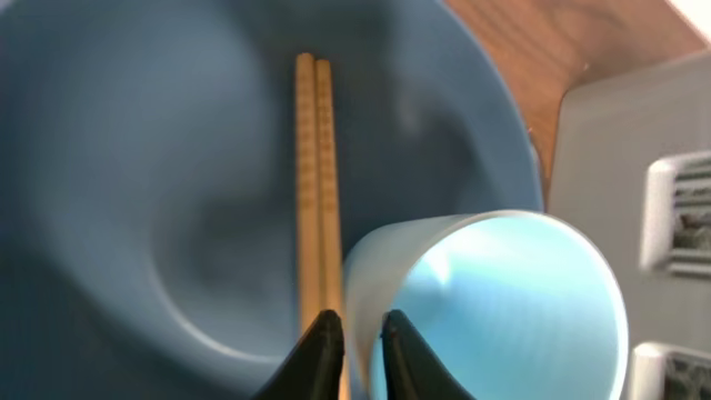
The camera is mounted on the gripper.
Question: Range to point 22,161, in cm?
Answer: 10.1 centimeters.

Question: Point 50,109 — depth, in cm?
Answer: 10.3 centimeters.

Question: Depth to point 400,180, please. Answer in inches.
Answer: 7.2 inches.

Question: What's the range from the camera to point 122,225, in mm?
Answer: 128 millimeters.

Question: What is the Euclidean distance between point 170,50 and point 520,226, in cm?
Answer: 13.5 centimeters.

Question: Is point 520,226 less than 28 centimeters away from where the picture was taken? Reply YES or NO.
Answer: YES.

